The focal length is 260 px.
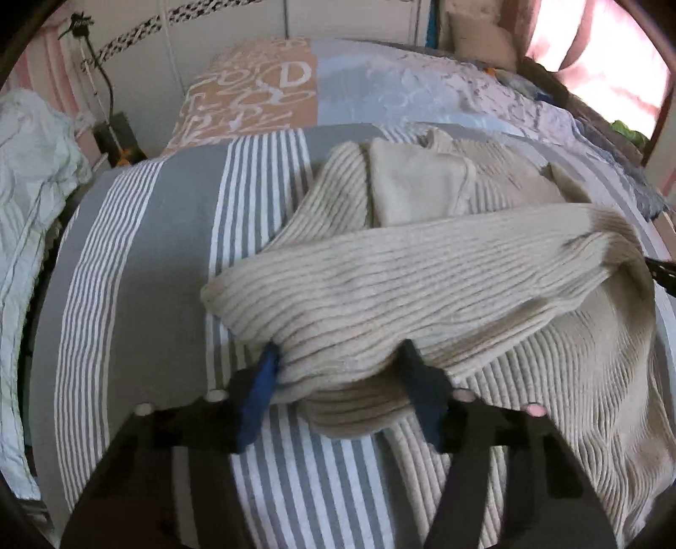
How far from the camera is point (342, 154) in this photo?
16.7cm

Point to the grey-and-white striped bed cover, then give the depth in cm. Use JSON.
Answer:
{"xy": [140, 275], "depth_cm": 16.4}

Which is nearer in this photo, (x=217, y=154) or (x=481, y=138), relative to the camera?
(x=217, y=154)

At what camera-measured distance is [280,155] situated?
237 mm

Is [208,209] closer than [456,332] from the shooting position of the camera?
No

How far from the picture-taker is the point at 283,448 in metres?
0.11

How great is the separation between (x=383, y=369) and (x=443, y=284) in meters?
0.06

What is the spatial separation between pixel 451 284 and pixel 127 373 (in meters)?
0.21

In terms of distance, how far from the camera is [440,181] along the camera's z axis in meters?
0.17

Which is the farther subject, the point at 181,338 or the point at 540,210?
the point at 540,210

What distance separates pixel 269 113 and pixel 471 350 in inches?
33.51

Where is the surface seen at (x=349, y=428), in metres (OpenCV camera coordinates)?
(0.005, 0.067, 0.103)

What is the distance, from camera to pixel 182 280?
163mm

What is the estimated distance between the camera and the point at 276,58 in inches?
33.31

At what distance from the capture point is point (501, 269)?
0.460 ft

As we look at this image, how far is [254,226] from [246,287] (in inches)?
3.39

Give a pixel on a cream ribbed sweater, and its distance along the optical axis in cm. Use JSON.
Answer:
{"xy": [422, 275], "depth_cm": 12.9}

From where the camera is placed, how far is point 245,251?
0.18 metres

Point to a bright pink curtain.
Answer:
(599, 63)

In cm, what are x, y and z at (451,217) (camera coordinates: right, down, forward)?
(7.5, -4.0, 15.7)
